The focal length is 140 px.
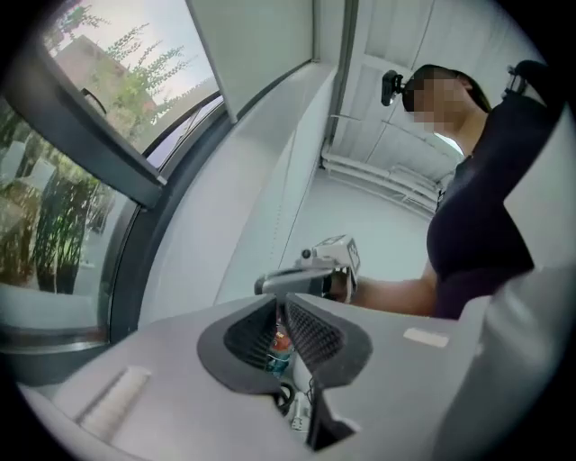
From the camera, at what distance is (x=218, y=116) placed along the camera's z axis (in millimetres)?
362

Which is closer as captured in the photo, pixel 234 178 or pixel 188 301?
pixel 188 301

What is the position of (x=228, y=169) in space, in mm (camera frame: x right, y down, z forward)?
(-156, -164, 347)

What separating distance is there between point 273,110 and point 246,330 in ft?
2.055

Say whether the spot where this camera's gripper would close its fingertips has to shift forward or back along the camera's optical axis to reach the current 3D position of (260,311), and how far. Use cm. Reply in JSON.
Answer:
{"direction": "back", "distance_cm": 2.9}

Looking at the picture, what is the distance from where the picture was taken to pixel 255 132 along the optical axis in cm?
38.7

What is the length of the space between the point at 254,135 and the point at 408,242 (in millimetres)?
2505

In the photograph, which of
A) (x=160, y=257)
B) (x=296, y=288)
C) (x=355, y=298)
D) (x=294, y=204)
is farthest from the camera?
(x=294, y=204)

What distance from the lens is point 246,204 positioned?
30.5 cm

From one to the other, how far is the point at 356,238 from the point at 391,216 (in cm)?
77.2

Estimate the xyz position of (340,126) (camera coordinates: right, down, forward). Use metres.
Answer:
(0.687, -1.244, 1.362)

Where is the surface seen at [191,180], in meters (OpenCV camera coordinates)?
(-0.275, -0.141, 0.344)

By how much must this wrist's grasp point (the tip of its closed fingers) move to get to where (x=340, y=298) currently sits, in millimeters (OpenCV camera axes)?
(77, 53, 74)

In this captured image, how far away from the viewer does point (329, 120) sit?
1.461 metres

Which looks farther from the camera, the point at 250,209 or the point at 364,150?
the point at 364,150

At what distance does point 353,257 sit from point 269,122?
48.6 cm

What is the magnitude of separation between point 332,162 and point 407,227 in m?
1.620

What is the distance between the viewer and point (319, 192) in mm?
2025

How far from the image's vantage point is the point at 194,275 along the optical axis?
0.268m

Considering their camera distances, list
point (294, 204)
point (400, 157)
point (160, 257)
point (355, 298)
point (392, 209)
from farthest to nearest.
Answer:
point (392, 209) → point (400, 157) → point (294, 204) → point (160, 257) → point (355, 298)

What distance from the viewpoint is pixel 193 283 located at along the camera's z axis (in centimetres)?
26.3

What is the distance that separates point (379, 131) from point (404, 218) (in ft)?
4.740

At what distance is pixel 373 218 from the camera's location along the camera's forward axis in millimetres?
1864

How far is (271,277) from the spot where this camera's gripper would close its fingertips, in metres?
0.038

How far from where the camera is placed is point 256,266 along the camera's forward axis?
466 millimetres

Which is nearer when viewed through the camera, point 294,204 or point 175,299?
point 175,299

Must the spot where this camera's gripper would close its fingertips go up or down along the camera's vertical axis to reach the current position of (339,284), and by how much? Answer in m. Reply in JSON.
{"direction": "down", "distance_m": 0.032}
